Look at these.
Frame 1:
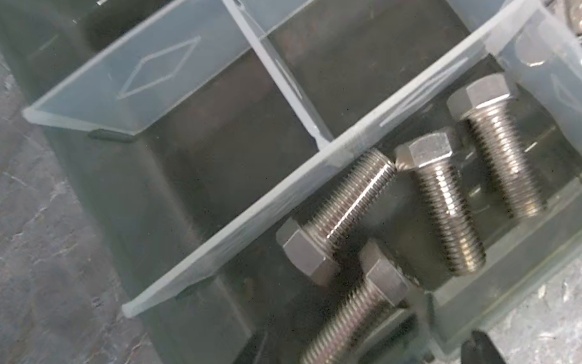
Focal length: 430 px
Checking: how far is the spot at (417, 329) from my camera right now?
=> 13.9cm
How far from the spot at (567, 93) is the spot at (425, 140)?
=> 5.0cm
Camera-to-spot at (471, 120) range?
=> 15.2cm
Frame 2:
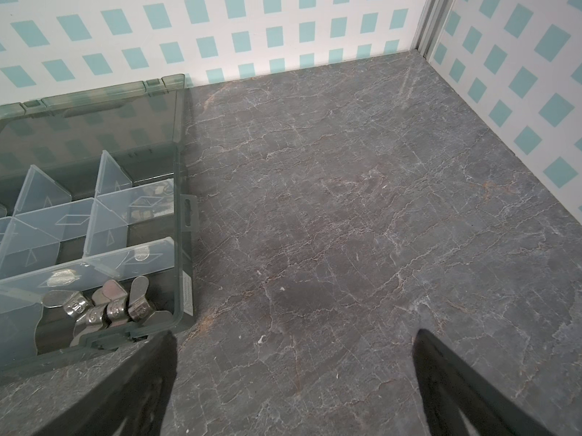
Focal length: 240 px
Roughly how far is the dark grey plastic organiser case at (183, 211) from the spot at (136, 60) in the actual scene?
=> 33.6cm
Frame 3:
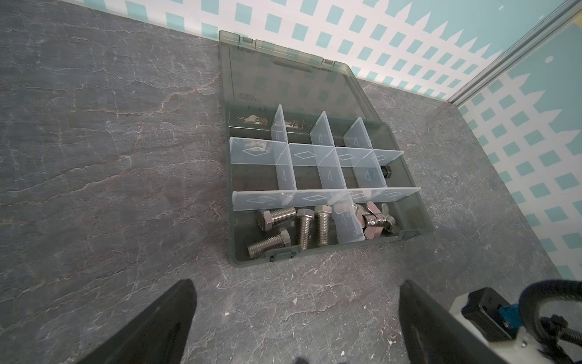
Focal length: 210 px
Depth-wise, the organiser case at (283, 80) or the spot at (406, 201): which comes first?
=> The spot at (406, 201)
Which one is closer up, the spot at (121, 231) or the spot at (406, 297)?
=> The spot at (406, 297)
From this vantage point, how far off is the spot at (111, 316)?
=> 19.0cm
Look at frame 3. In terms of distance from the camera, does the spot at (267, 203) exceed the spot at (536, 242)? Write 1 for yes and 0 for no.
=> 0
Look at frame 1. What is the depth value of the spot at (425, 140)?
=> 14.8cm
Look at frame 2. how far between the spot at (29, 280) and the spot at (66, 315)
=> 4.7cm
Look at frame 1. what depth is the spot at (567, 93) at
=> 12.8cm
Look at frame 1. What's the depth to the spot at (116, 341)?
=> 20.6cm
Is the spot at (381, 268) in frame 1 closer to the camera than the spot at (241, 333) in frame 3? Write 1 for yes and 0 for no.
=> 1
